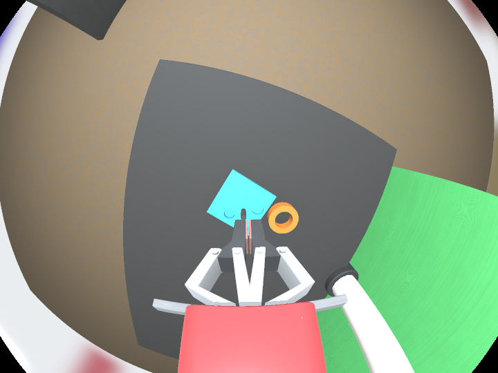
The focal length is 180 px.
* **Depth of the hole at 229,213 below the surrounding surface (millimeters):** 6
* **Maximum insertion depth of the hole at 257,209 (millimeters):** 5
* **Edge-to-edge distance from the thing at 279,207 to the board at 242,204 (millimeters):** 5
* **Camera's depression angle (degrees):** 77
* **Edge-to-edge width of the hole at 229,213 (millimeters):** 19
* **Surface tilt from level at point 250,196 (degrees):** 0
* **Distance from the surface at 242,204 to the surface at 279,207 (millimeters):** 63
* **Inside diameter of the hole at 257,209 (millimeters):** 20
